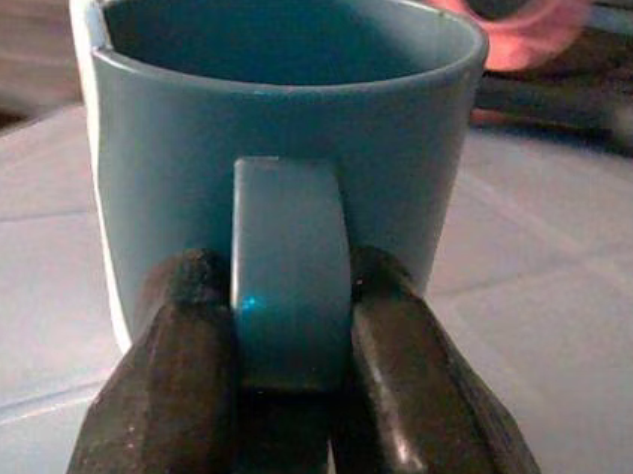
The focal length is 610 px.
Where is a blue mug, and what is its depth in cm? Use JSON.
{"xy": [279, 124], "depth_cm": 8.6}
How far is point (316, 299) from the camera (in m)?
0.070
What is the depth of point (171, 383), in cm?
6.2
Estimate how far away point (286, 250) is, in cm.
7.5
